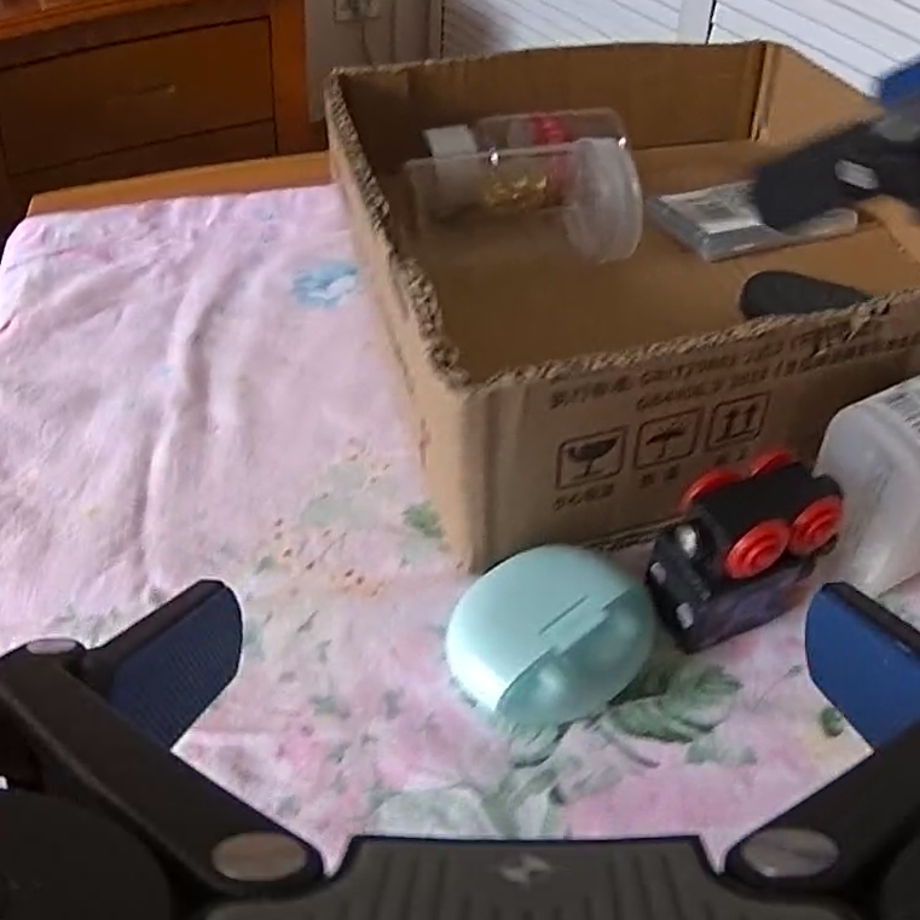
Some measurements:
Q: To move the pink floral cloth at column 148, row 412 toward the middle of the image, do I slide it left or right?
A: right
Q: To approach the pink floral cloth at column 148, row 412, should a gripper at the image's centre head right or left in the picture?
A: left
